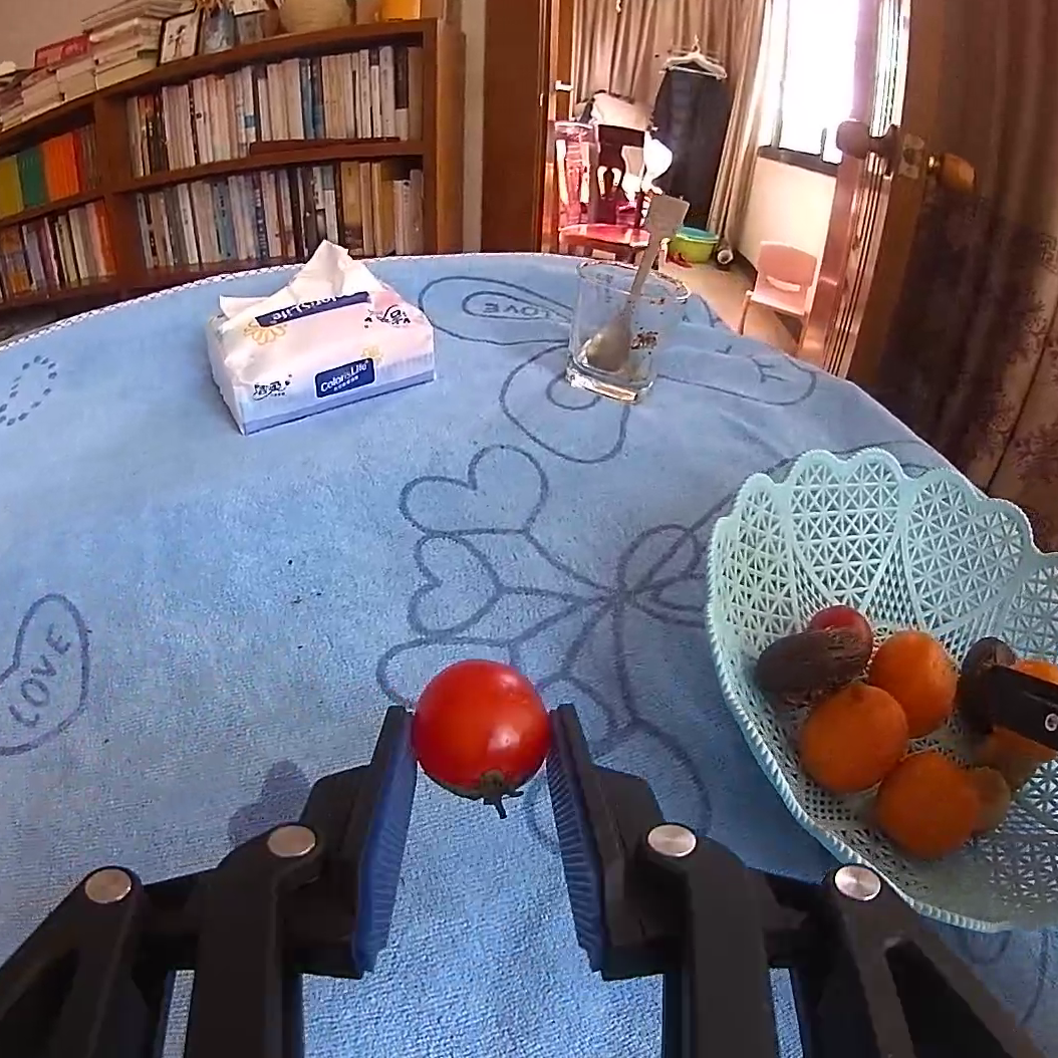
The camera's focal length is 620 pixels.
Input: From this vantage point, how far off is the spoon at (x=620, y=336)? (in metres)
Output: 0.345 m.
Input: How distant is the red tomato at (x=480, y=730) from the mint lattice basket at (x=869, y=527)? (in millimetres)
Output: 227 mm.
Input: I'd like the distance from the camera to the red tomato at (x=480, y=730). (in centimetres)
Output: 10.8 cm.
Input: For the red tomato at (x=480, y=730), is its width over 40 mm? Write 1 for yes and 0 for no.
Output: 0
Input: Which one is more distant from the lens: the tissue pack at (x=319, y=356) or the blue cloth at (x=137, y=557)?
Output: The tissue pack.
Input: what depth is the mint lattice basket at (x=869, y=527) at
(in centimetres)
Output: 24.2 cm.
